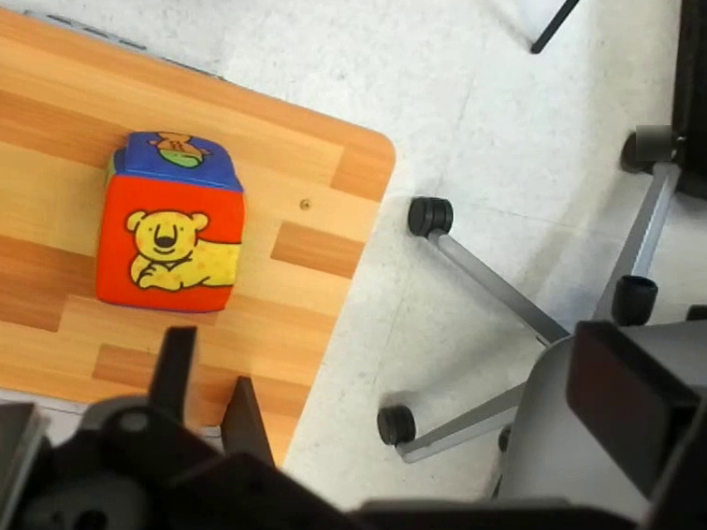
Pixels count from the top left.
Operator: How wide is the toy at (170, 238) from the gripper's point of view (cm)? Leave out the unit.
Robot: 8.2
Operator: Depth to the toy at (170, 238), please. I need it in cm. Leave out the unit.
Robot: 41.3
